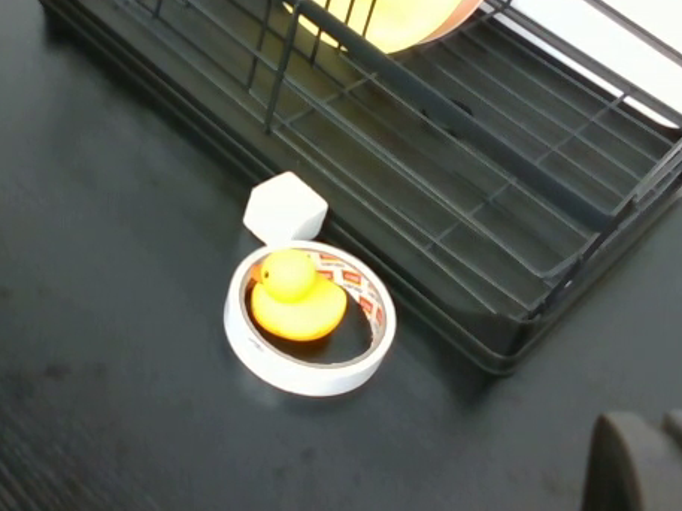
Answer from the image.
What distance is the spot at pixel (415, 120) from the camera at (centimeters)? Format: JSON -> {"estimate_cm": 62.7}
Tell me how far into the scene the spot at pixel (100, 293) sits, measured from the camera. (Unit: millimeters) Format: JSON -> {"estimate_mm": 466}
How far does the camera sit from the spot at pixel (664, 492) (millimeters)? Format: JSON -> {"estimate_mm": 96}
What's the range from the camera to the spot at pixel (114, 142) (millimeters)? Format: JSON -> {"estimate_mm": 545}
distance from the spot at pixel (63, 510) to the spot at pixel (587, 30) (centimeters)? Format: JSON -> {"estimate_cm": 52.3}
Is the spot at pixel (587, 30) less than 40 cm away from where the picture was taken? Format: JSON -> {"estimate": false}
